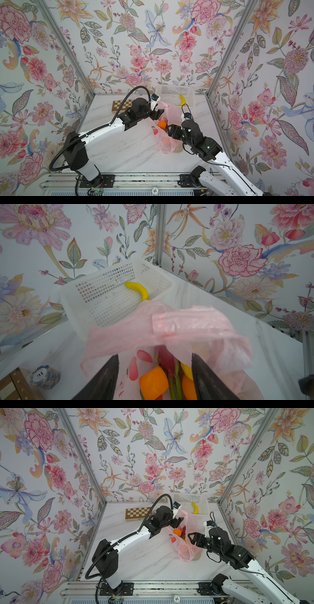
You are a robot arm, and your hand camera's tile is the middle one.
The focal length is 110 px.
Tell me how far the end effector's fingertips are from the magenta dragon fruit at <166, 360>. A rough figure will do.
Roughly 9 inches

